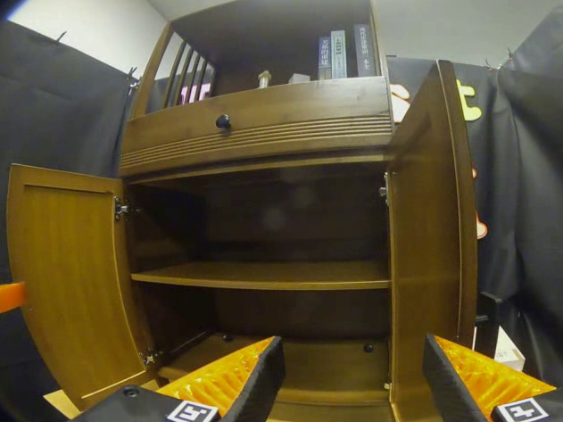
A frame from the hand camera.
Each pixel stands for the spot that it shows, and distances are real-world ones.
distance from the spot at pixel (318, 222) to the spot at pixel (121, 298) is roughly 58.0 centimeters
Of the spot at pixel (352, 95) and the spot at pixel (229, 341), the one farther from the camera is the spot at pixel (229, 341).
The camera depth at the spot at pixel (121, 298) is 52.0 centimeters.
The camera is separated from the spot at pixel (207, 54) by 84.4 centimeters.
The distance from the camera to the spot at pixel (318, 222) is 82.9 centimeters.
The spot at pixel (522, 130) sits 78.2 centimeters from the camera.
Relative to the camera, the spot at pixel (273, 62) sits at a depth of 88.5 centimeters.
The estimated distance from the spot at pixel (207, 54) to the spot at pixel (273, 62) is 24.1 centimeters.
